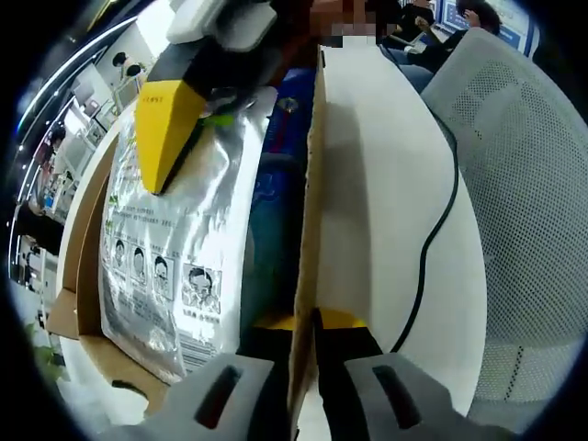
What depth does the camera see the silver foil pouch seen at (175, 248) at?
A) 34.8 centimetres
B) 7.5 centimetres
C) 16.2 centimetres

B)

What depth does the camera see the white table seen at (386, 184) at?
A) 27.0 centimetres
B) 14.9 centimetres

B)

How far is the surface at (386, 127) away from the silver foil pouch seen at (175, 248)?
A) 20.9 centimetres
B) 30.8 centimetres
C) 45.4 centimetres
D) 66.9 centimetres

A)

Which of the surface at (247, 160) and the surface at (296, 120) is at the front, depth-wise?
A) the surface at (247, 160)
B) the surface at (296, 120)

A)

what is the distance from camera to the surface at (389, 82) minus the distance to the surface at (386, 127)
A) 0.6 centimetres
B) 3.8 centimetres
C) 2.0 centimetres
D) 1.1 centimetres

B)

